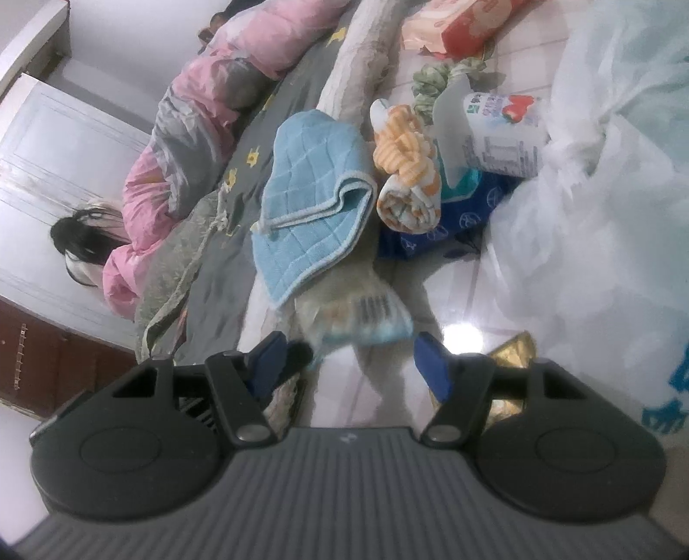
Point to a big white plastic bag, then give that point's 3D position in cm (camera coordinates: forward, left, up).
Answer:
(604,215), at (8.7, -9.4, 2.2)

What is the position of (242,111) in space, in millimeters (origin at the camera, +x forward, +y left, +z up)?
(894, 326, 530)

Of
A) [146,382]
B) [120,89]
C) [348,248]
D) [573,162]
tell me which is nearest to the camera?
[146,382]

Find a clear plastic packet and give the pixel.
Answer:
[362, 310]

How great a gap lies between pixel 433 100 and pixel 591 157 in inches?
9.71

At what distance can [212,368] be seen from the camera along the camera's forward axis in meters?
0.085

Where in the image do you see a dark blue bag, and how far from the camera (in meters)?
(453, 223), 0.215 meters

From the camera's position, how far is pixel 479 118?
5.96 inches

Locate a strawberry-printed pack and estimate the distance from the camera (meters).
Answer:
(500,128), 0.145 meters

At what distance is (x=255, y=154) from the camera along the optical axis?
65.7cm

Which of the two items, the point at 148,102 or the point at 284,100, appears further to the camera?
the point at 148,102

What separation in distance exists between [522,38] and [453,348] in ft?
1.128

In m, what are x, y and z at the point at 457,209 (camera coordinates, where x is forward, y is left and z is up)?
(0.207, -0.077, 0.047)

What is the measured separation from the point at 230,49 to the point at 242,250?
2.489 ft

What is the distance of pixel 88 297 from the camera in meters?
1.950

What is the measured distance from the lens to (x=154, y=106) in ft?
8.811

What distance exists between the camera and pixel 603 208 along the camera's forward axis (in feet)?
0.287

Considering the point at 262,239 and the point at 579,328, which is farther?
the point at 262,239

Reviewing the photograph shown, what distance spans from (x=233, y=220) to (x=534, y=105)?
1.612 ft

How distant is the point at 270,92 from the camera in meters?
0.849

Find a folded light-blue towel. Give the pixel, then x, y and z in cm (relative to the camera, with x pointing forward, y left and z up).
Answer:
(314,193), at (27.1, 2.6, 7.4)

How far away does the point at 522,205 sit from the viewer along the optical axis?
0.136 m

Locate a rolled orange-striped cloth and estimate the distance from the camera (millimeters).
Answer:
[409, 180], 193 millimeters
